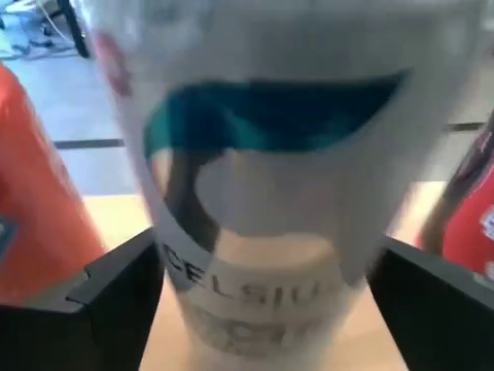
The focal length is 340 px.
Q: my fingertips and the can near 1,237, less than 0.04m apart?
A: no
